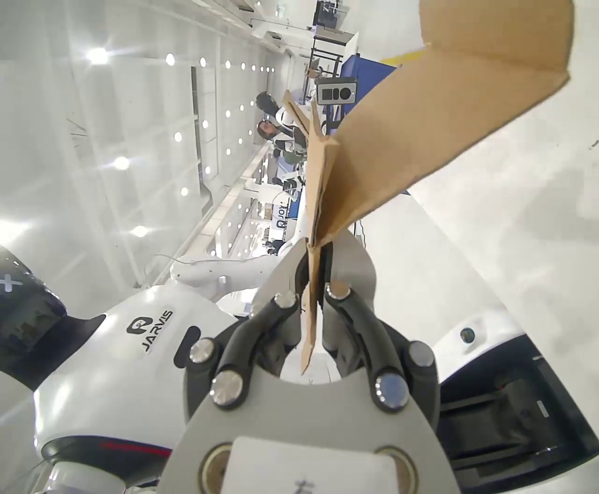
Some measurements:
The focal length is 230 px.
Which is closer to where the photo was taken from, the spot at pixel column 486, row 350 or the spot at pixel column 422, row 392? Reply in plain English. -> The spot at pixel column 422, row 392.
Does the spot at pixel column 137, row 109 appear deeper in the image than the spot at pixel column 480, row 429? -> Yes.
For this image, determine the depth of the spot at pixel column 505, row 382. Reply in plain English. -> 59.7 cm.
